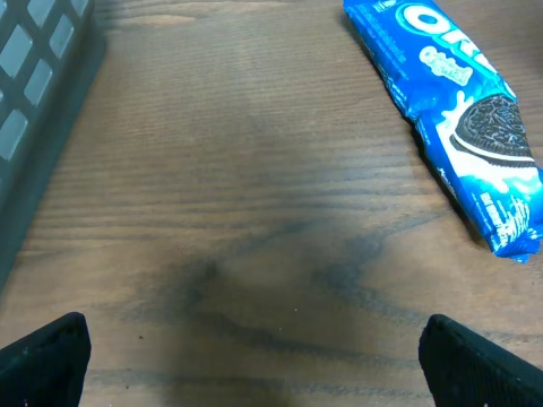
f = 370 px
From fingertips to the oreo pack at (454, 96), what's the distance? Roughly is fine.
17 cm
